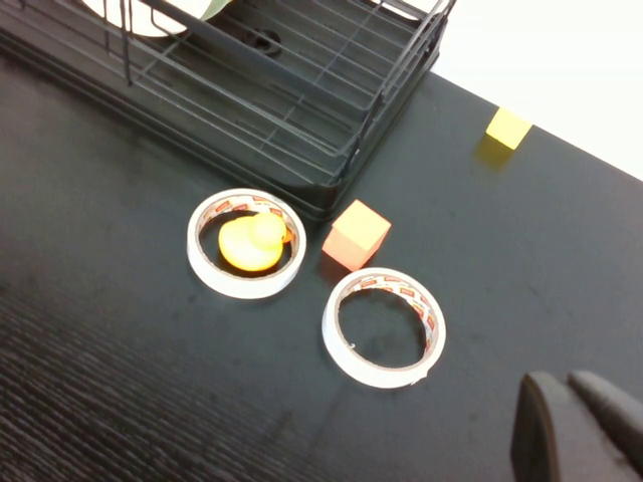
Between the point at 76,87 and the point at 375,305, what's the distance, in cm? 32.4
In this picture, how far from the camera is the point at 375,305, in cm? 49.4
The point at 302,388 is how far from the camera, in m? 0.441
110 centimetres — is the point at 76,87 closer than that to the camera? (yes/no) Yes
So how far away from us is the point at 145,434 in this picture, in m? 0.399
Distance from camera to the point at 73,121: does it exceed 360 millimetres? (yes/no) Yes
